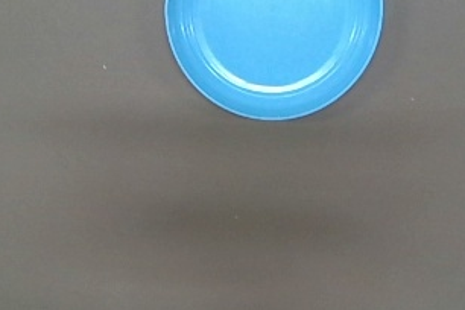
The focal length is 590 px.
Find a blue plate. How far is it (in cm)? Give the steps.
Pixel: (274, 9)
Edges: (164, 9), (383, 9)
Apparent span = 383 - 164 = 219 px
Physical span ≈ 19.8 cm
Distance from the camera = focal length * physical span / apparent span = 590 * 19.8 / 219 = 53.3 cm
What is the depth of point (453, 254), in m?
0.614
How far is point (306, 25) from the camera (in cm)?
55.3
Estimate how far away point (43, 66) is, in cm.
58.0
